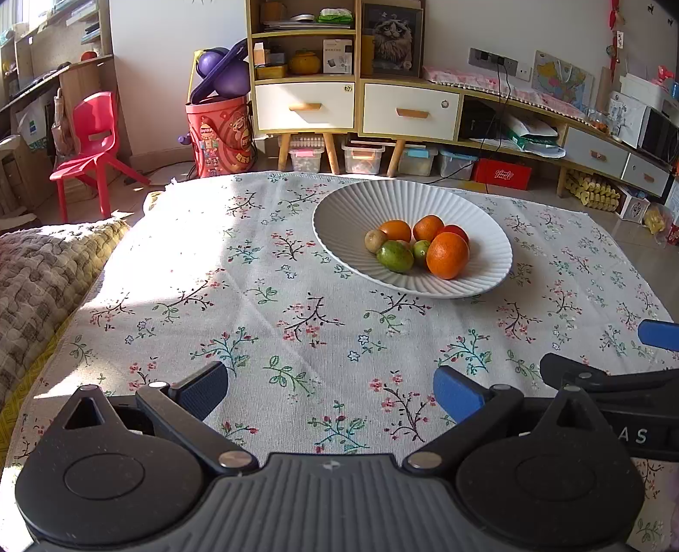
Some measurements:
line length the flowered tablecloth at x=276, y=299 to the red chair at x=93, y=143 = 1409 millimeters.
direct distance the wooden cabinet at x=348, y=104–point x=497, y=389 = 1169 millimeters.
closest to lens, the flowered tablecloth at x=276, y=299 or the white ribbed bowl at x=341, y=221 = The flowered tablecloth.
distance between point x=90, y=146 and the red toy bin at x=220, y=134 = 645 millimeters.
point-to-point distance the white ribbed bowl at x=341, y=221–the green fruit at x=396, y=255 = 85 millimeters.
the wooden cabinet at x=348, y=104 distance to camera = 1056 millimeters.
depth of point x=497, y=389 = 92 millimeters.
